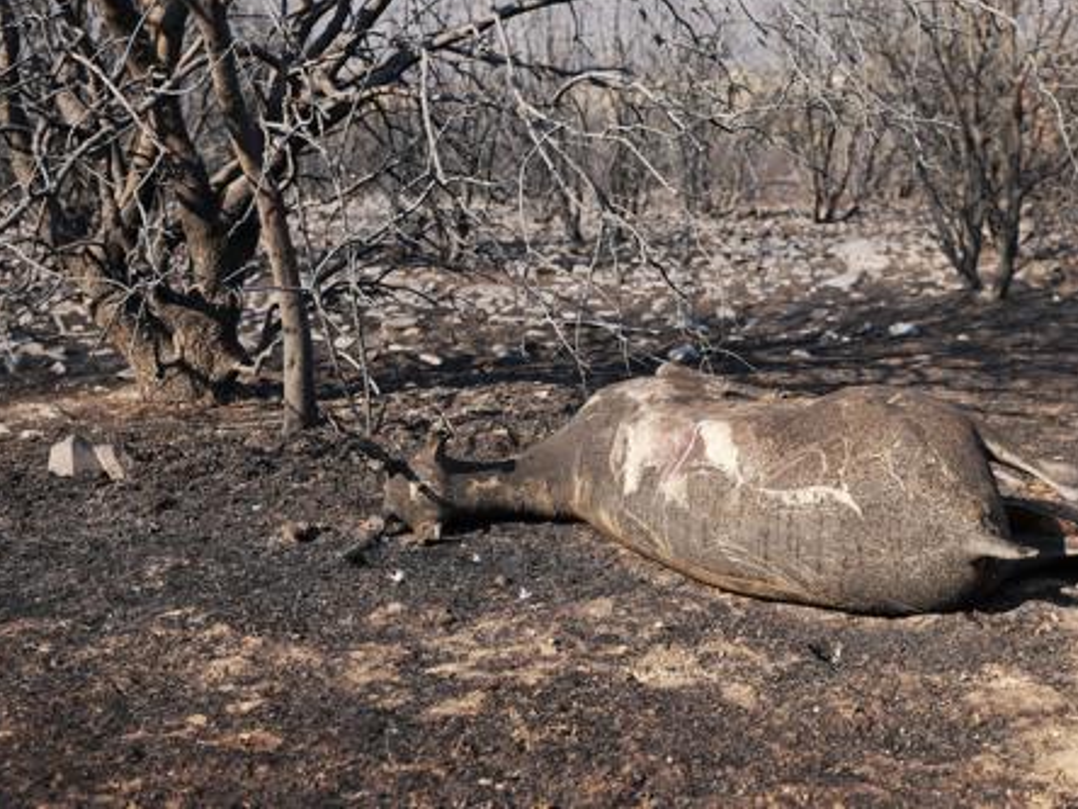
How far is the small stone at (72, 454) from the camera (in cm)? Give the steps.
Opposite edges: (46, 462), (98, 462)
Actual size: about 18.6 cm
Size in the image = 98 - 46 = 52 px
Focal length: about 1270 px
Depth = focal length * actual size / size in the image = 1270 * 18.6 / 52 = 454.3 cm
